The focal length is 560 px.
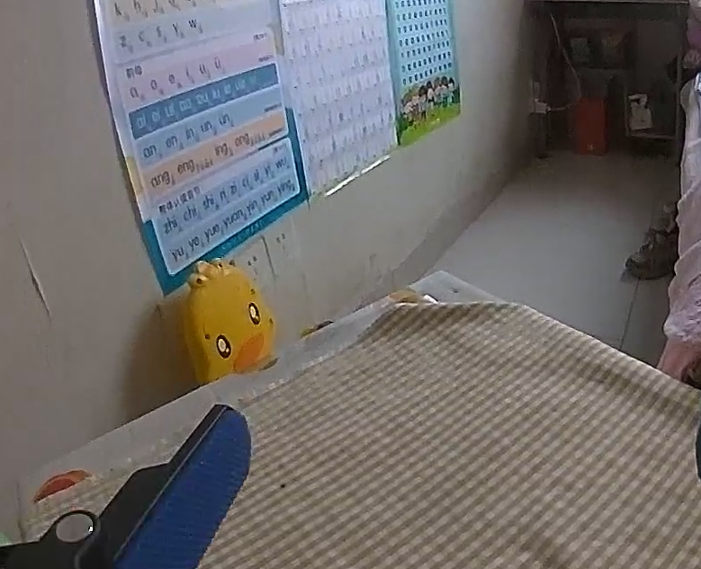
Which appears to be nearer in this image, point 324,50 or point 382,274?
point 324,50

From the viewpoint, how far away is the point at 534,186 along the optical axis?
205.1cm

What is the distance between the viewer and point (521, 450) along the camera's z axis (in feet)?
1.292

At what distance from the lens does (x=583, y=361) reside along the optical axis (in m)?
0.460

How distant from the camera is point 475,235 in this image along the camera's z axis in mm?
1762

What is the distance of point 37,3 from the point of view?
0.569 m

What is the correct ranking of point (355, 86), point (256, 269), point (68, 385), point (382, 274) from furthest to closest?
point (382, 274) > point (355, 86) > point (256, 269) > point (68, 385)

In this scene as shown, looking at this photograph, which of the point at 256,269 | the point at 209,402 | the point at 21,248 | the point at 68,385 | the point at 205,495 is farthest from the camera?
the point at 256,269

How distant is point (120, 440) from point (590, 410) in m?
0.429

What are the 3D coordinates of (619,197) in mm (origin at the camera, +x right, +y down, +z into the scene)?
(983, -323, 1847)

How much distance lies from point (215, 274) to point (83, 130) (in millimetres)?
304

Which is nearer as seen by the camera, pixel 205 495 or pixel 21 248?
pixel 205 495

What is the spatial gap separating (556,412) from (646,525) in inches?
5.21

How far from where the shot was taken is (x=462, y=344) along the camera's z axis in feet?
1.716

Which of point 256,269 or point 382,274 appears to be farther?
point 382,274

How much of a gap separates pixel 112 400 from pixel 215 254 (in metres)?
0.304

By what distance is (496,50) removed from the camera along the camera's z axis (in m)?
1.845

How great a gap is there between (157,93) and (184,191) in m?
0.162

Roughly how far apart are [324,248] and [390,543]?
887 mm

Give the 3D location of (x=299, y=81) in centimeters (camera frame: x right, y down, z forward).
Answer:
(-11.3, -39.3, 103.5)

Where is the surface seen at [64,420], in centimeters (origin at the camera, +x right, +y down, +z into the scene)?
(-42.5, 19.5, 71.1)

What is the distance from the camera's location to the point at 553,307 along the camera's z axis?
133.3 cm

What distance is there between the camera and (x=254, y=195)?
0.995 metres
